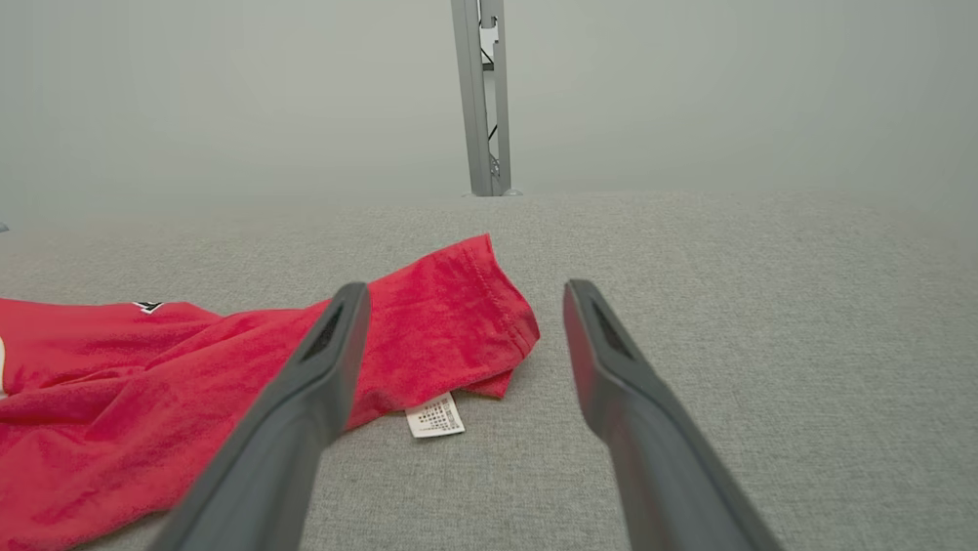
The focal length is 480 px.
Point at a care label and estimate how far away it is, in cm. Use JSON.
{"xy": [432, 417], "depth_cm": 24.2}
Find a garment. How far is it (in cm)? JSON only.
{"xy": [98, 401], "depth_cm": 25.1}
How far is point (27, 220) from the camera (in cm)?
91.8
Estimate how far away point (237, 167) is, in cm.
81.2
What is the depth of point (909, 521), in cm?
18.0
